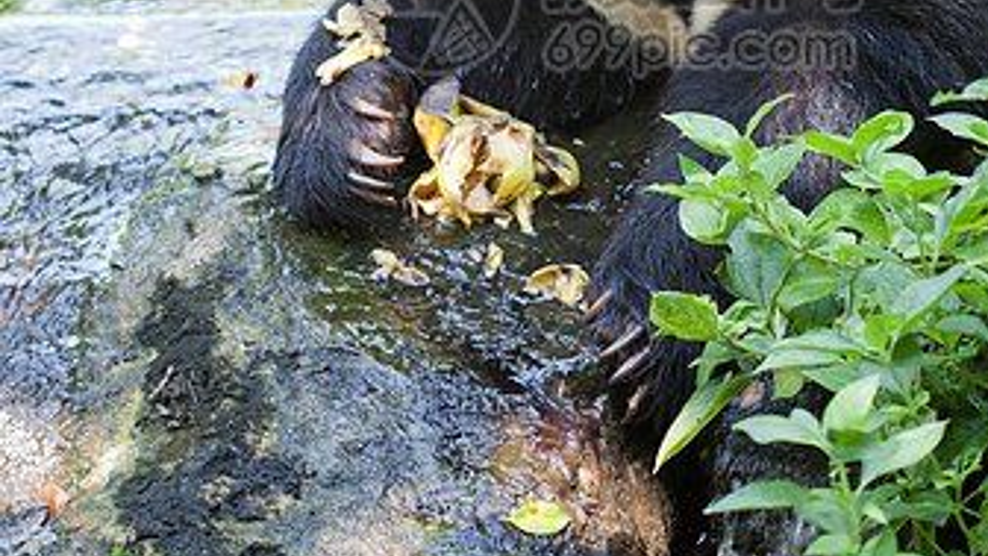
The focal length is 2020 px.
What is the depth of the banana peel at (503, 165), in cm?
340.6
